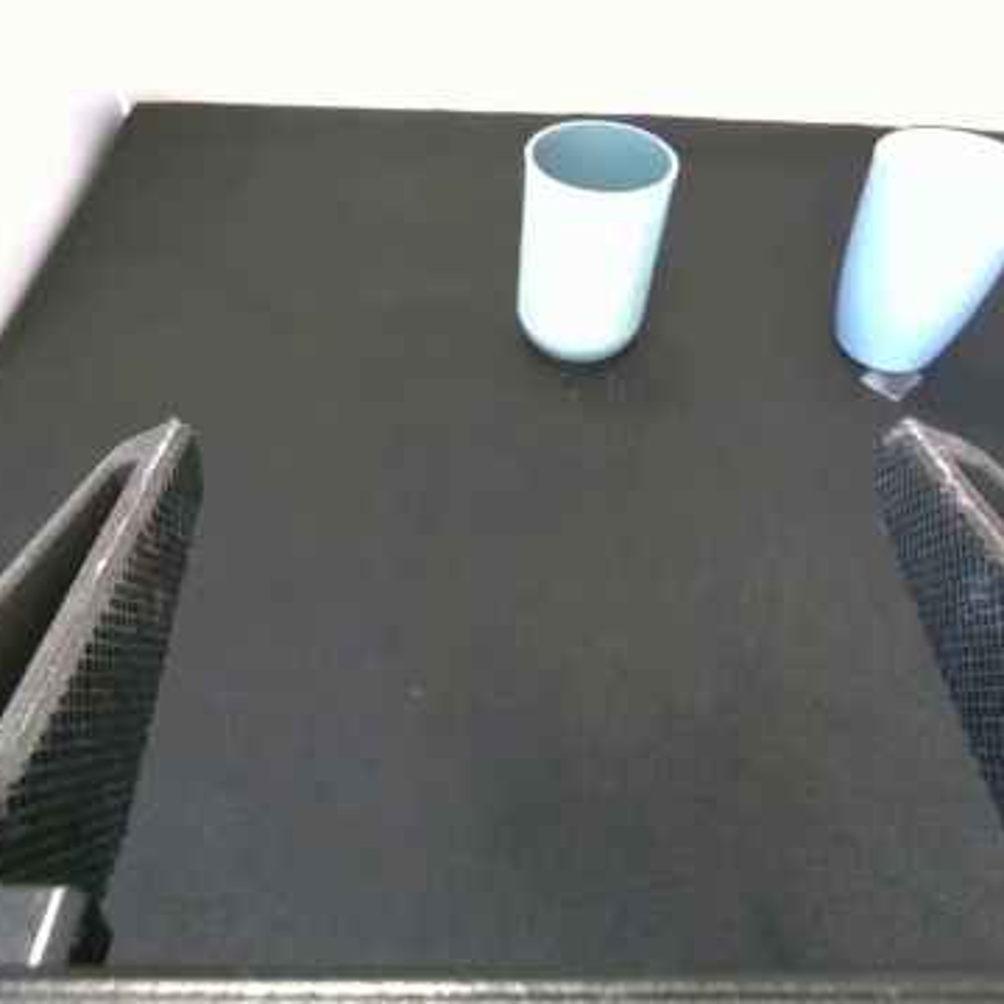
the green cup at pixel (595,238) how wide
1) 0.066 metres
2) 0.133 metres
1) 0.066 metres
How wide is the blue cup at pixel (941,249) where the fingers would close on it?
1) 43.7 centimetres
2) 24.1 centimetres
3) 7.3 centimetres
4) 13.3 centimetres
3) 7.3 centimetres
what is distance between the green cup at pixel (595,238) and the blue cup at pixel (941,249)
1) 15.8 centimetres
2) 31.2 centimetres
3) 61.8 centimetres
1) 15.8 centimetres
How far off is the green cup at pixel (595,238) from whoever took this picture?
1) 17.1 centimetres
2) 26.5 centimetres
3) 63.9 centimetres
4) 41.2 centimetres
4) 41.2 centimetres
